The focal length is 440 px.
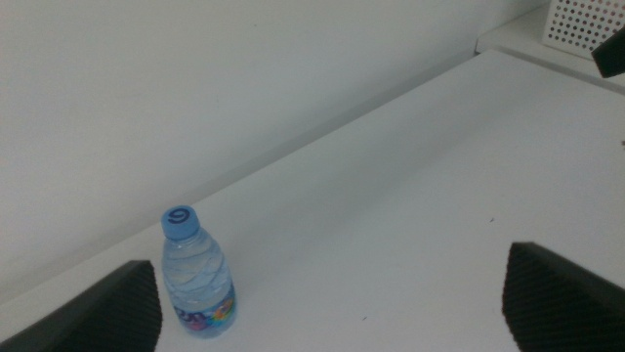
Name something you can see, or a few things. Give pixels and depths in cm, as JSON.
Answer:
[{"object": "bottle", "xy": [197, 280], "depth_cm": 42.2}]

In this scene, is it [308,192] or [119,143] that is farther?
[308,192]

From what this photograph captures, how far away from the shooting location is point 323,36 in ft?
2.386

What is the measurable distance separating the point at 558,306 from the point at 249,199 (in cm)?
60.2

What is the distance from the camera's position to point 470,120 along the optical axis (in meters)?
0.772

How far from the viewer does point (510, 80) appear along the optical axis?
2.858 feet

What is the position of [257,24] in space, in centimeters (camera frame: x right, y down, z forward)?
(-8.5, -21.9, 63.2)

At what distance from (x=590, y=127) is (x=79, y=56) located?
0.772 metres

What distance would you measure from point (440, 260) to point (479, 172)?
0.184 metres

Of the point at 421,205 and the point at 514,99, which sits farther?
the point at 514,99

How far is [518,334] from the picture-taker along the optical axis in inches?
3.64

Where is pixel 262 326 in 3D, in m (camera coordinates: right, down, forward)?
(-0.063, 0.171, 0.513)

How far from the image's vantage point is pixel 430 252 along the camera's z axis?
0.573 meters

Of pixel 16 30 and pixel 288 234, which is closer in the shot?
pixel 16 30

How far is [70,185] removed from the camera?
57.5cm

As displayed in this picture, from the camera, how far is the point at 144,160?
0.626 m

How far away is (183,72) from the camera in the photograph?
596mm

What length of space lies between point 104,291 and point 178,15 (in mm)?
524
